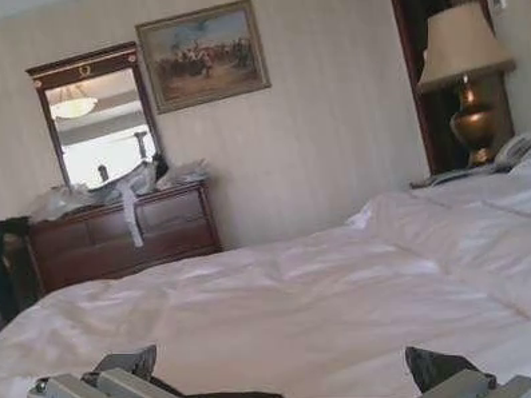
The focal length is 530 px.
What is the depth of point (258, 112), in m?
3.634
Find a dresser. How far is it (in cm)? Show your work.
Position in the image: (84, 246)
Edges: (33, 261), (211, 215)
Apparent size = √((211 - 33)² + (261 - 215)²) = 184 px
True size ≈ 113.6 cm
Distance = focal length × true size / apparent size = 530 × 113.6 / 184 = 327.2 cm
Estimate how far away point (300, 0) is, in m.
3.560
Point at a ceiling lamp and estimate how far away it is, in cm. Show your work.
Position in the image: (72, 104)
Edges: (56, 102), (96, 102)
Apparent size = 96 - 56 = 40 px
True size ≈ 26.8 cm
Distance = focal length × true size / apparent size = 530 × 26.8 / 40 = 355.1 cm
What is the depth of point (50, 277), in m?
3.251
